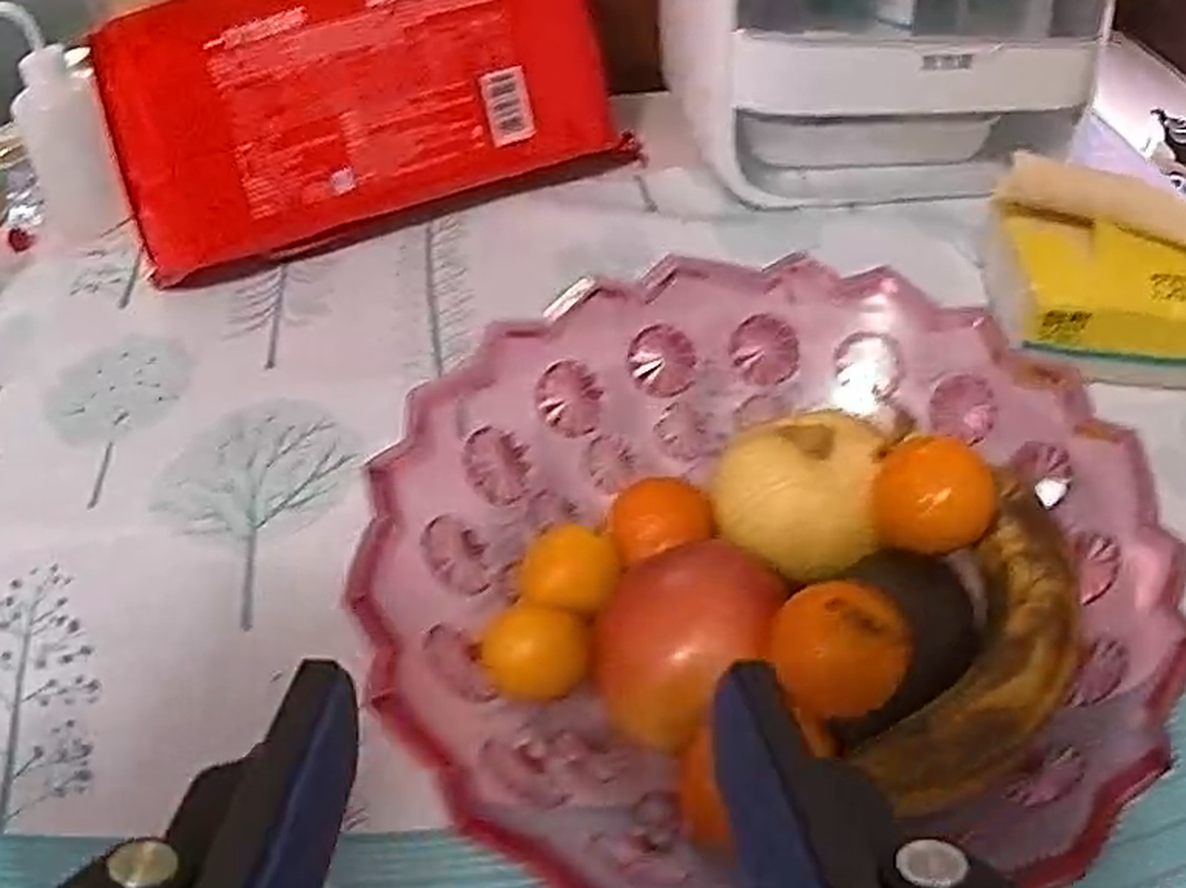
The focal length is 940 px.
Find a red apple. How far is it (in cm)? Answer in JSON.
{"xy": [687, 611], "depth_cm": 27.1}
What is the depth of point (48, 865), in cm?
28.3
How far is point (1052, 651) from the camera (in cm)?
25.0
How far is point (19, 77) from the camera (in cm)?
55.9
